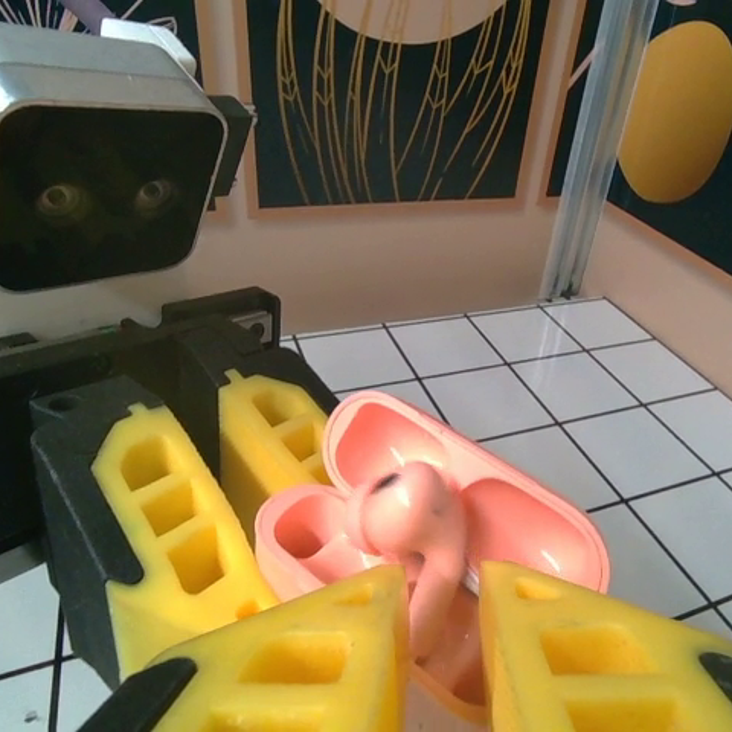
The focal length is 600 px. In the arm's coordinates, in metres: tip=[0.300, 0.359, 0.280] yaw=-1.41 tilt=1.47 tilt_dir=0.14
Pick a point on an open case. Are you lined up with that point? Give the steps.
Open case: at (529, 526)
Spot straight below the gripper: (437, 623)
Offset right in the picture: about 0.014 m
Offset up in the picture: about 0.012 m
Picture right, in the arm's axes = (cos(yaw), sin(yaw)) = (cos(-1.41), sin(-1.41)) = (0.160, -0.987)
Picture up, in the arm's axes = (-sin(yaw), cos(yaw)) = (0.987, 0.160)
Move = offset right * picture right + offset up * picture up = 0.014 * (0.160, -0.987) + 0.012 * (0.987, 0.160) = (0.014, -0.012) m
Goal = tip + move = (0.300, 0.359) + (0.014, -0.012) = (0.314, 0.347) m
Distance to move = sqrt(0.014^2 + (-0.012)^2) = 0.018 m
Lined up (within 0.02 m)? 0.018 < 0.02, so yes
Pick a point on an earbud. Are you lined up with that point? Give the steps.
Earbud: at (407, 505)
Spot straight below the gripper: (437, 623)
Offset right in the picture: about -0.007 m
Offset up in the picture: about 0.007 m
Picture right, in the arm's axes = (cos(yaw), sin(yaw)) = (cos(-1.41), sin(-1.41)) = (0.160, -0.987)
Picture up, in the arm's axes = (-sin(yaw), cos(yaw)) = (0.987, 0.160)
Move = offset right * picture right + offset up * picture up = -0.007 * (0.160, -0.987) + 0.007 * (0.987, 0.160) = (0.006, 0.008) m
Goal = tip + move = (0.300, 0.359) + (0.006, 0.008) = (0.306, 0.367) m
Distance to move = sqrt(0.006^2 + 0.008^2) = 0.010 m
Lined up (within 0.02 m)? 0.010 < 0.02, so yes
